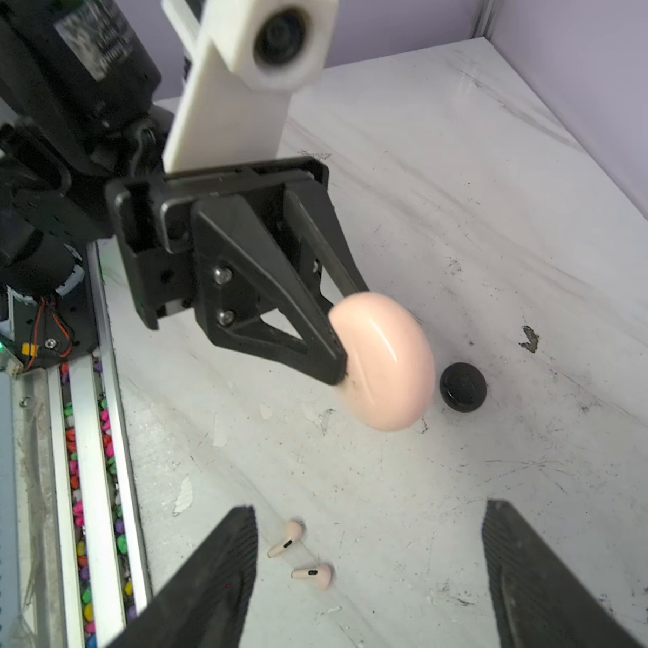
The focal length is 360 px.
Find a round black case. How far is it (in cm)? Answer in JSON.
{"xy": [463, 386], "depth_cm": 37.8}
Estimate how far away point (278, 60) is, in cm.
12.1
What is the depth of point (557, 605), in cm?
6.1
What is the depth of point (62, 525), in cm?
31.4
